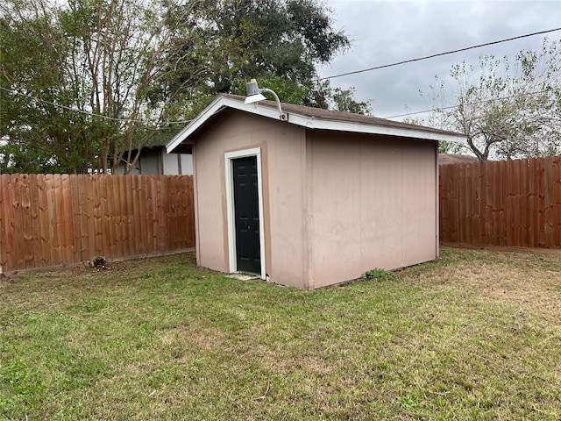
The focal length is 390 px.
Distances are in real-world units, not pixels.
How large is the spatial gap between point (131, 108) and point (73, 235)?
4.78m

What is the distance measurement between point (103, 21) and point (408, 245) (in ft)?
30.2

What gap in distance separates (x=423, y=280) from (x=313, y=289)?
5.72 ft

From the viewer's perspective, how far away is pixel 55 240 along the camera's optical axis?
23.8 feet

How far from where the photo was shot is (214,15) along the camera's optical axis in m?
12.3

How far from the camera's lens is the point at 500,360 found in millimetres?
3094

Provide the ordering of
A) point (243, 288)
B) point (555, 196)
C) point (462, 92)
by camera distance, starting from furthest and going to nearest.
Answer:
point (462, 92)
point (555, 196)
point (243, 288)

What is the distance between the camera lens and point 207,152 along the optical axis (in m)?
7.16

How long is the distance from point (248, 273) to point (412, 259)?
300 cm

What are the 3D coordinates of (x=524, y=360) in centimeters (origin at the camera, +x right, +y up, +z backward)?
(192, -118, -307)

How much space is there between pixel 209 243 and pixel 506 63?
14.5 metres

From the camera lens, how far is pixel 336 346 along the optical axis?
3.44 meters

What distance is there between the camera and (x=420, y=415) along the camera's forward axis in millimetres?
2420

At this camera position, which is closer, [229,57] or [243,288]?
[243,288]

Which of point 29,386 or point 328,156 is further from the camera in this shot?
point 328,156

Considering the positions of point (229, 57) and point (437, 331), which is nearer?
point (437, 331)

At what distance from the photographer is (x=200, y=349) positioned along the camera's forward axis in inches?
136

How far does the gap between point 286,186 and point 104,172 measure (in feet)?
24.8

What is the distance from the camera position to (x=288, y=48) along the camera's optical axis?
1641cm

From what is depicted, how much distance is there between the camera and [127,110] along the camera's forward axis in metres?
10.9

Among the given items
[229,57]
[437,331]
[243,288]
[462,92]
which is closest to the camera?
[437,331]

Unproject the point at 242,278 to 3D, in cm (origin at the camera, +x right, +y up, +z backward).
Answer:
(-62, -110, -629)

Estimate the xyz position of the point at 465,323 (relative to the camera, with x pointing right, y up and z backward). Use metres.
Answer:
(1.84, -1.12, -3.88)
